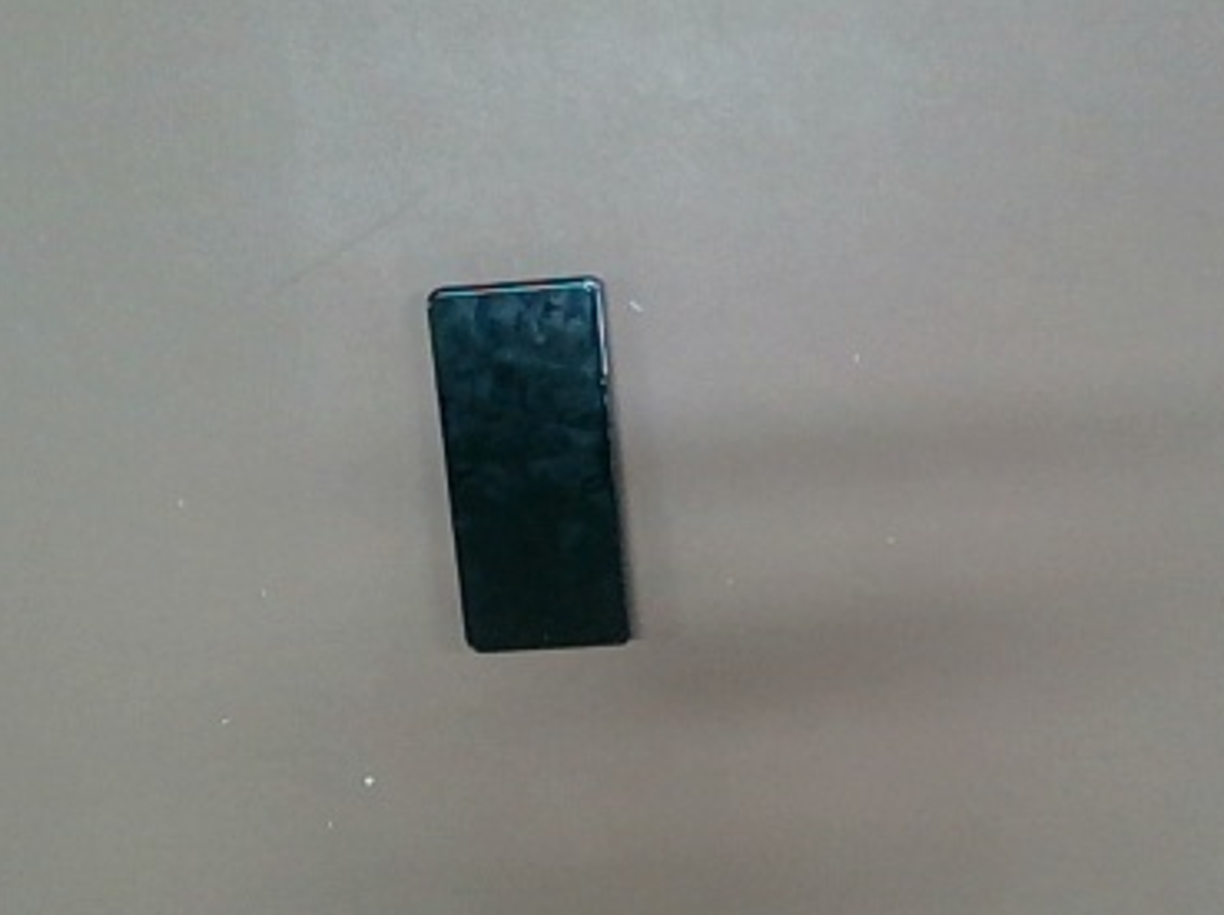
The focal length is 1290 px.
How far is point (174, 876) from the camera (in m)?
0.59
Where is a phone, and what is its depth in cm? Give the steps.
Position in the image: (515, 349)
Endpoints: (513, 284), (546, 648)
Size in pixels = sqrt((546 - 513)**2 + (648 - 284)**2) = 365 px
Real size ~ 15.8 cm
Depth = focal length * real size / size in pixels = 1290 * 15.8 / 365 = 55.8 cm
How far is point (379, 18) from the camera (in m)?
0.51
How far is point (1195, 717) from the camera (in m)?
0.58
